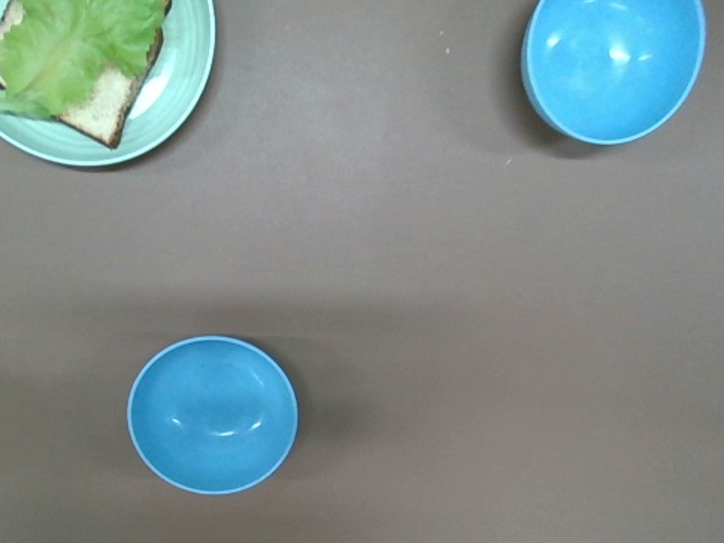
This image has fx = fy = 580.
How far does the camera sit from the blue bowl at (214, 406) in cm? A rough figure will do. 50
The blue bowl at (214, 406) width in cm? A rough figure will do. 13
